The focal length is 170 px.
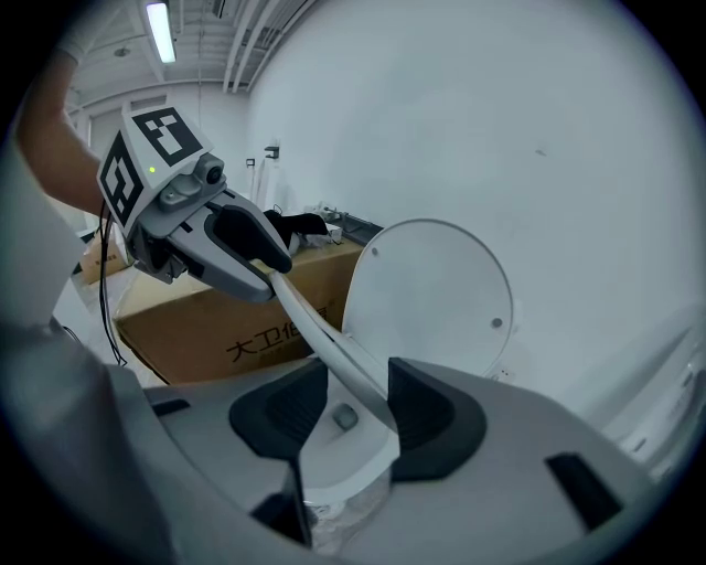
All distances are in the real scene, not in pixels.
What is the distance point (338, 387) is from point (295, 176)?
130.2 cm

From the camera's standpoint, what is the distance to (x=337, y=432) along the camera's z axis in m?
0.444

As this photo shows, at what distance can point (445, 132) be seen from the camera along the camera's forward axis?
1.160 ft

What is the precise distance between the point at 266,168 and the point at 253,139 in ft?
5.566

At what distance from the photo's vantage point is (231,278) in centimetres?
10.3

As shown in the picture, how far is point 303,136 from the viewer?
867 mm

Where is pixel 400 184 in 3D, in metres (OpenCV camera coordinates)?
(0.150, -0.317, 0.515)

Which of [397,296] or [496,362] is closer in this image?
[496,362]

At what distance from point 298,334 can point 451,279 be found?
19.53 inches

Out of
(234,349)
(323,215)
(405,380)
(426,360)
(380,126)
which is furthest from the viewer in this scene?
(323,215)

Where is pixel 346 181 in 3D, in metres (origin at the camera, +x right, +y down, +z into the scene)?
(-0.046, -0.441, 0.699)

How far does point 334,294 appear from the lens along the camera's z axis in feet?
1.871

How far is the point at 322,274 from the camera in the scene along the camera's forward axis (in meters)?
0.487

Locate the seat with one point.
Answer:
(320, 337)

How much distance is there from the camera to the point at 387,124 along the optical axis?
0.469 meters

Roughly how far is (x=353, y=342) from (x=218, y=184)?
1.579ft

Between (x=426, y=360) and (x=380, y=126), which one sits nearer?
(x=426, y=360)

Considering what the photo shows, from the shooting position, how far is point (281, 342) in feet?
1.642
